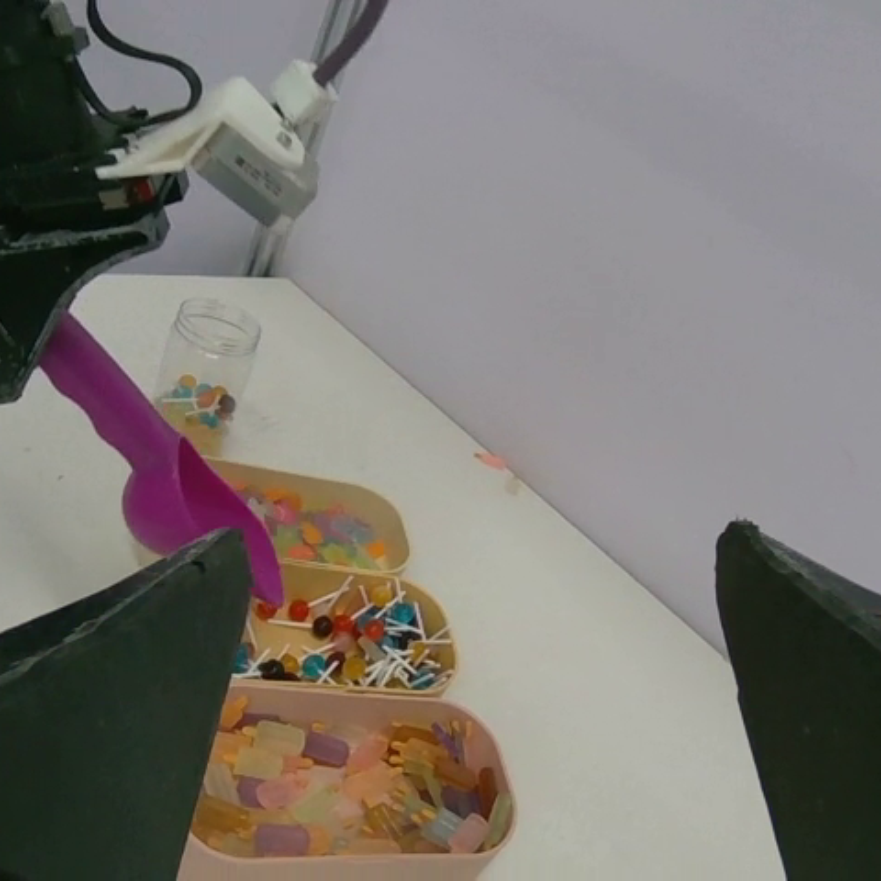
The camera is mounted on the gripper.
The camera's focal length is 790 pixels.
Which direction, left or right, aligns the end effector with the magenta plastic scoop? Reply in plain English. Left, as far as I can tell.
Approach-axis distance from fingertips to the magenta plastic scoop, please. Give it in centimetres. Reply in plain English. It's 14.3 cm.
